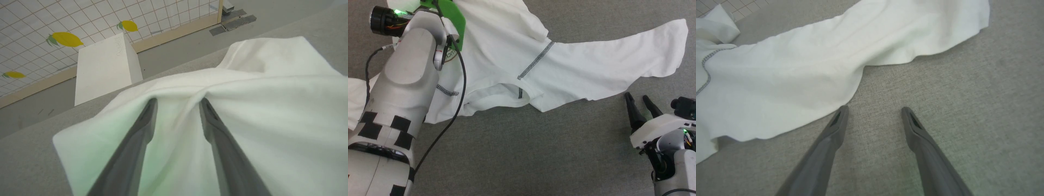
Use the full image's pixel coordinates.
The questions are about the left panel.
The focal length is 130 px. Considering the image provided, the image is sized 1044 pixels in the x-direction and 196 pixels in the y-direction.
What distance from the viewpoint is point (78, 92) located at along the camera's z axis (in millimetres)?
482

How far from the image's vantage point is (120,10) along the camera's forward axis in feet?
1.631

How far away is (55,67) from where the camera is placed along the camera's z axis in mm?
612

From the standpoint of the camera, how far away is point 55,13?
0.436 m

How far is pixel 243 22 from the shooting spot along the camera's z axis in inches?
26.76

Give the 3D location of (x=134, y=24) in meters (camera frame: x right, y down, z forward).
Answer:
(-0.169, -0.294, 0.563)

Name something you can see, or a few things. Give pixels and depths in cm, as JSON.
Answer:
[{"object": "white box", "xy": [100, 70], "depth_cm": 50.4}]

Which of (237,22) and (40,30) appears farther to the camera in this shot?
(237,22)

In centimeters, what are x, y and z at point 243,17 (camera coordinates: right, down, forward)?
(36.8, -40.4, 69.3)

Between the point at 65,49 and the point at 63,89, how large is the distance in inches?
9.93

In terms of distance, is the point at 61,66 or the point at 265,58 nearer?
the point at 265,58

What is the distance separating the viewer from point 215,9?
0.619 m

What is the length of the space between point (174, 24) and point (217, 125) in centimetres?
63.9

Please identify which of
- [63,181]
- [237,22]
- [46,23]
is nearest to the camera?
[63,181]

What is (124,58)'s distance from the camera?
50.8 centimetres

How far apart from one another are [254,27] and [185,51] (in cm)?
36.2

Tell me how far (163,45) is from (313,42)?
62.1 cm

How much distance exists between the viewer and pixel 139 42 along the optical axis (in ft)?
2.129
